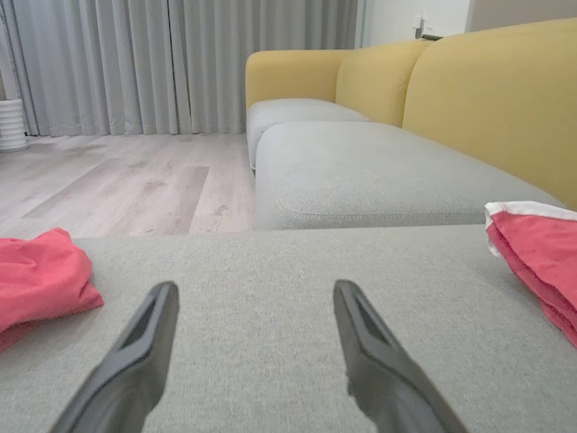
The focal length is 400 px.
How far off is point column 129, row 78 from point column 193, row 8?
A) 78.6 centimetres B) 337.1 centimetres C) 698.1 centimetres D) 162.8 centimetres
A
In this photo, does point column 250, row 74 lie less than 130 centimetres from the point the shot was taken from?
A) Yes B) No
B
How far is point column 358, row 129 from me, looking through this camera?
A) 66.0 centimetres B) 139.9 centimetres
B
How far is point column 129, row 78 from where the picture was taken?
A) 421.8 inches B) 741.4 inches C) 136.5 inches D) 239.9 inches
C
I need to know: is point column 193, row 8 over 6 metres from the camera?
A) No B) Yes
A
